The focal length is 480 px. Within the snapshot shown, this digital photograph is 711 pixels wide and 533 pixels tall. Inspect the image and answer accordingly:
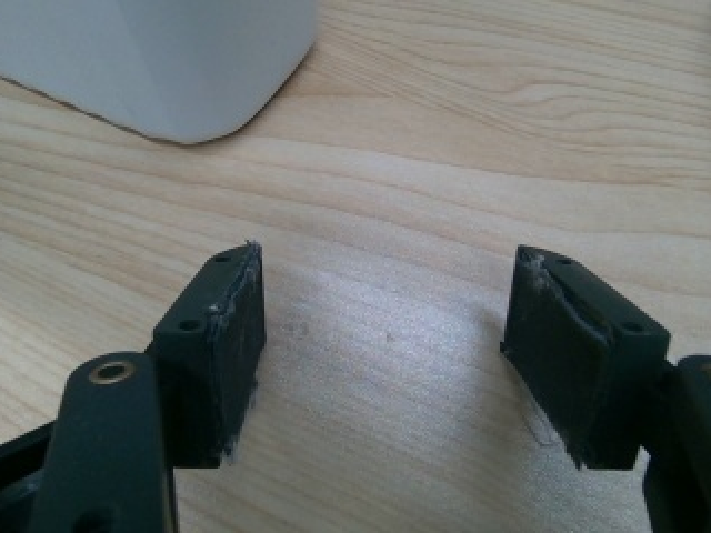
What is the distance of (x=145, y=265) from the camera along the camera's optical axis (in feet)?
0.386

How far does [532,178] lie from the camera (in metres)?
0.132

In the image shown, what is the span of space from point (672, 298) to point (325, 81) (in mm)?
112

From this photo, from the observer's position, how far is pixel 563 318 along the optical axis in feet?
0.255

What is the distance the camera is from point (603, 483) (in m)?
0.095

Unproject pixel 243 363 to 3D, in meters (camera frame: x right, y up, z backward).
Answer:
(-0.019, -0.016, -0.080)

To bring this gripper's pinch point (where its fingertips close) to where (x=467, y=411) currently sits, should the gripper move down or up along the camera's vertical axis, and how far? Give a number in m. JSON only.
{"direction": "down", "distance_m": 0.024}

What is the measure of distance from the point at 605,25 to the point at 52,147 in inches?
7.13

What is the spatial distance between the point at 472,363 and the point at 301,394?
3.8 cm

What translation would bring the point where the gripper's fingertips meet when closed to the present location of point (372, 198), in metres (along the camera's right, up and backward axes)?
(-0.003, 0.024, -0.016)

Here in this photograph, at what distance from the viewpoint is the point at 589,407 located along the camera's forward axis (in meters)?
0.072

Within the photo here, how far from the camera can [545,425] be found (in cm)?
10.1

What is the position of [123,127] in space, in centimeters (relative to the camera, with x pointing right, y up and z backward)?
(-6.8, 4.1, -13.9)

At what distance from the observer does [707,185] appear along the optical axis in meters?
0.132

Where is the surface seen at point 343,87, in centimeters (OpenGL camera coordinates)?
(-0.4, 5.5, -14.8)

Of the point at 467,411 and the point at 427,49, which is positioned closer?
the point at 467,411

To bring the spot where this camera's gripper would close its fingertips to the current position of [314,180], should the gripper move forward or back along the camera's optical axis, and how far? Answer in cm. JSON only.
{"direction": "forward", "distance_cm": 1.8}

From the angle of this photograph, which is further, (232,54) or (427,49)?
(427,49)

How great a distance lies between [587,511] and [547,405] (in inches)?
1.03

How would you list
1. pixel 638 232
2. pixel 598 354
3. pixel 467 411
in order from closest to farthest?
pixel 598 354 < pixel 467 411 < pixel 638 232

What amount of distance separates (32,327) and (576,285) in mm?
115

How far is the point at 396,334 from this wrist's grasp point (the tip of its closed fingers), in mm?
10

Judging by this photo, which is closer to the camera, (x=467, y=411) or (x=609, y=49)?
(x=467, y=411)

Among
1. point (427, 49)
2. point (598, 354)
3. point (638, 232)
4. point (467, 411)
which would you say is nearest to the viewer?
point (598, 354)

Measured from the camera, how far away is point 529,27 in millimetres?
164

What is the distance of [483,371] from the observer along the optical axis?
106 mm
